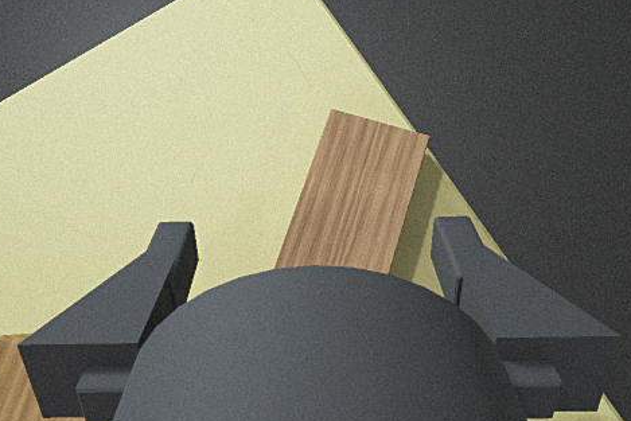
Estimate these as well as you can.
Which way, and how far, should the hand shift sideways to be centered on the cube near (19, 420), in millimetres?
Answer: left: 112
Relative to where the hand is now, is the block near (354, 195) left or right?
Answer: right
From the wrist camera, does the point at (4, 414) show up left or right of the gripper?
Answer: left
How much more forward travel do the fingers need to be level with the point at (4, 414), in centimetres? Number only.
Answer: 1.3
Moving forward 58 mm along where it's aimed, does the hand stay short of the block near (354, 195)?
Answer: Yes.
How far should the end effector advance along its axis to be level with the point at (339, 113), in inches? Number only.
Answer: 4.1
